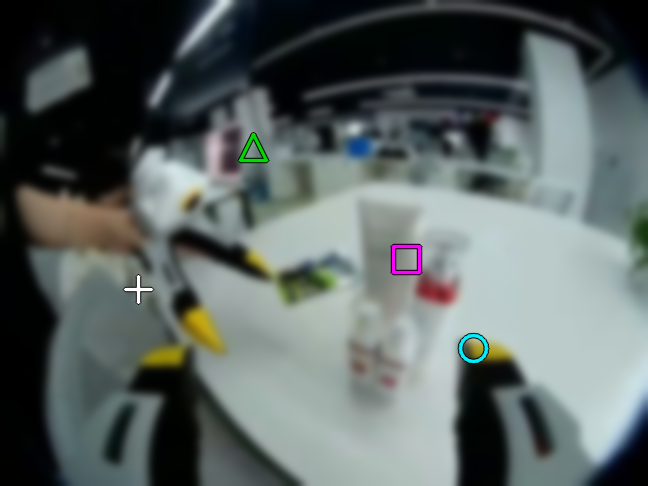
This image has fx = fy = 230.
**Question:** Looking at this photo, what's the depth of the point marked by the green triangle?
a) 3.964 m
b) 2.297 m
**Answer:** a

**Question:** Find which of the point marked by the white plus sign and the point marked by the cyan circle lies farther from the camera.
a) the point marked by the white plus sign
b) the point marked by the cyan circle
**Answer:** a

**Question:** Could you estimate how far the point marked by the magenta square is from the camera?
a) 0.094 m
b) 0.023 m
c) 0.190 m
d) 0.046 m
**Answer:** c

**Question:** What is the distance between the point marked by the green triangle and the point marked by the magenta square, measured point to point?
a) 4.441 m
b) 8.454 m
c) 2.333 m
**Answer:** a

